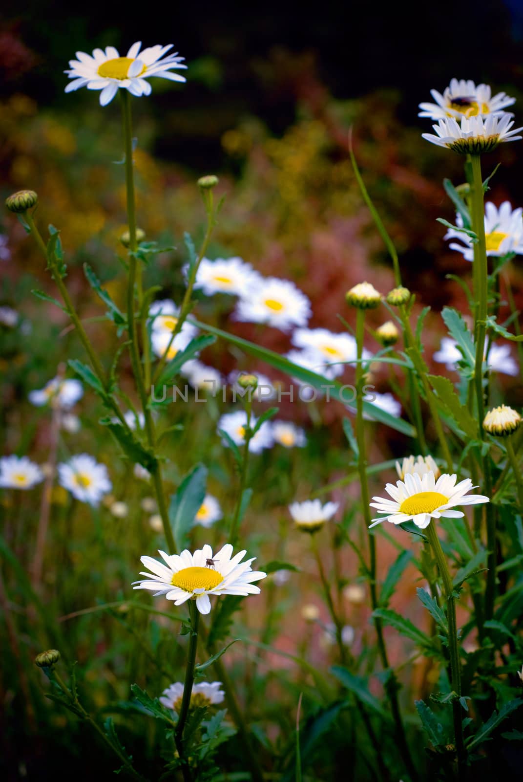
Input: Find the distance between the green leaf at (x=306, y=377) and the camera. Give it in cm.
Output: 42.2 centimeters
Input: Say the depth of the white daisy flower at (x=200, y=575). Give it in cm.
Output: 29.9 centimeters
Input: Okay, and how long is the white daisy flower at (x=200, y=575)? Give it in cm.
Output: 4.6 centimeters
